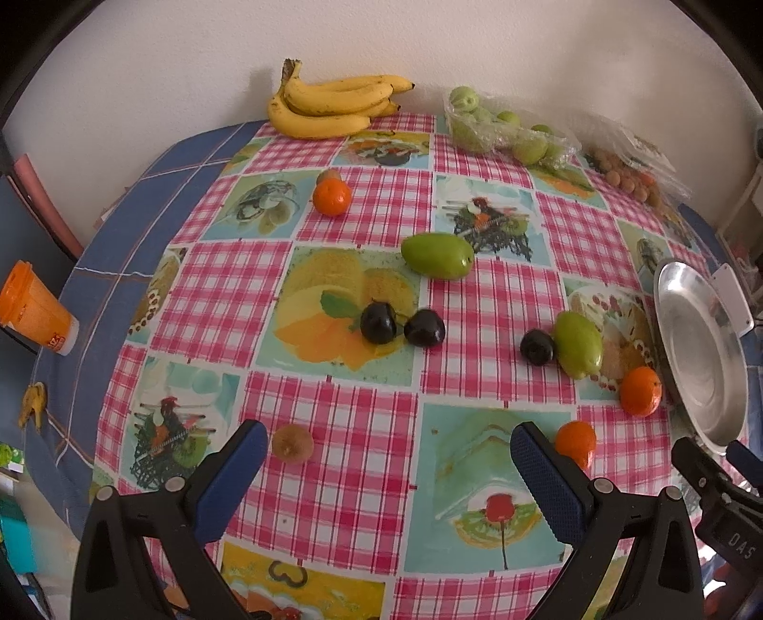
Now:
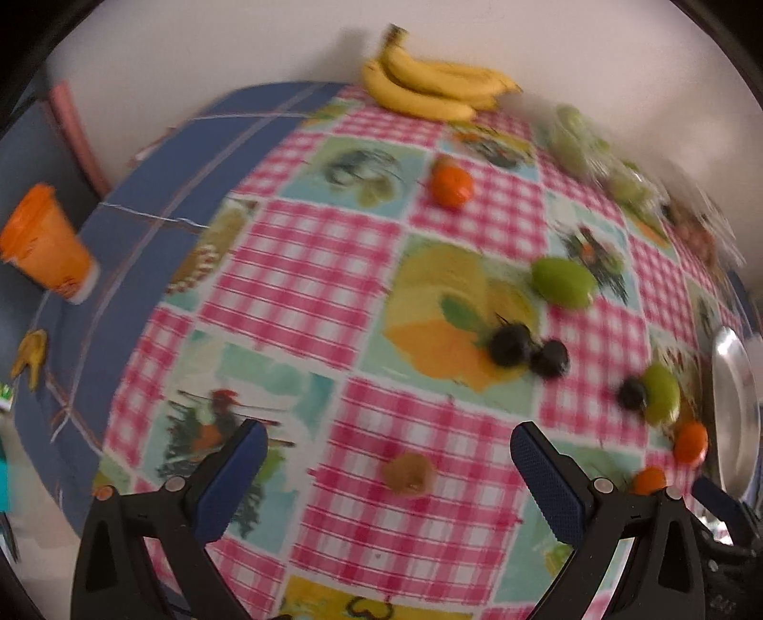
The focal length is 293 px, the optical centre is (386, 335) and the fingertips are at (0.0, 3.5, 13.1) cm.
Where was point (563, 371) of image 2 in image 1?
[439, 338]
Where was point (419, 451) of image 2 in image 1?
[305, 425]
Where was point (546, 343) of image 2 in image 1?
[415, 314]
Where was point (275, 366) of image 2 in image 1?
[200, 373]
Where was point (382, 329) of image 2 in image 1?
[273, 330]
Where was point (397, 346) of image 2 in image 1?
[284, 341]
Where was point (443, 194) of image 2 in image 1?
[322, 206]
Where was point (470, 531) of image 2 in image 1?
[362, 497]
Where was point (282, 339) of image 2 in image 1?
[204, 352]
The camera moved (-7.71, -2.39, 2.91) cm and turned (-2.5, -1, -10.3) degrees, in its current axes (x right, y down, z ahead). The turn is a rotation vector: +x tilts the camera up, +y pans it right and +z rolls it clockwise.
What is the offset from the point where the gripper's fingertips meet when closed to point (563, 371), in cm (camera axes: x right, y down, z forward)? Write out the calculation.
Match in image 1: (439, 338)
Lens distortion: too large to triangulate
Depth ≈ 16.4 cm
Right of the camera ≈ 11.4 cm
Down from the camera ≈ 2.4 cm
From the fingertips = (right, down, depth) - fingertips = (11.4, 2.4, 16.4) - (0.0, 3.5, 13.1) = (11.4, -1.1, 3.3) cm
If I closed now, would that point be between the fingertips? no
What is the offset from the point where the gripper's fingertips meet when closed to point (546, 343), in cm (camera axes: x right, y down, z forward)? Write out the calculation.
Match in image 1: (415, 314)
Lens distortion: too large to triangulate
Depth ≈ 16.9 cm
Right of the camera ≈ 10.3 cm
Down from the camera ≈ 0.5 cm
From the fingertips = (right, down, depth) - fingertips = (10.3, 0.5, 16.9) - (0.0, 3.5, 13.1) = (10.3, -3.0, 3.8) cm
If I closed now, would that point be between the fingertips? no
